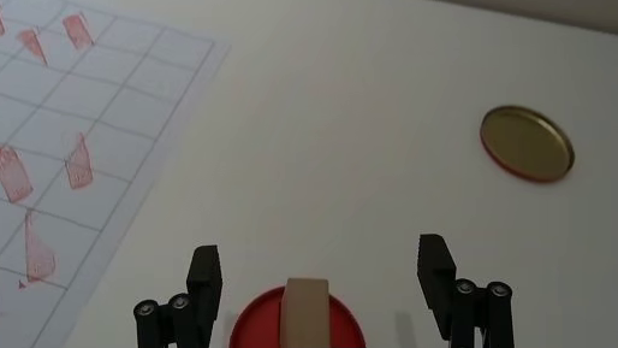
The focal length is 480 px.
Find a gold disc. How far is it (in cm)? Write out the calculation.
Position in the image: (527, 143)
Edge pixels: (482, 122), (572, 166)
Span in pixels = √((572 - 482)² + (166 - 122)²) = 100 px
Actual span ≈ 6.5 cm
Distance = focal length · actual span / span in pixels = 480 · 6.5 / 100 = 31.2 cm
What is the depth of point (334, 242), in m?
0.262
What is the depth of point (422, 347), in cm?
23.2
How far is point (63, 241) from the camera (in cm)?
24.0
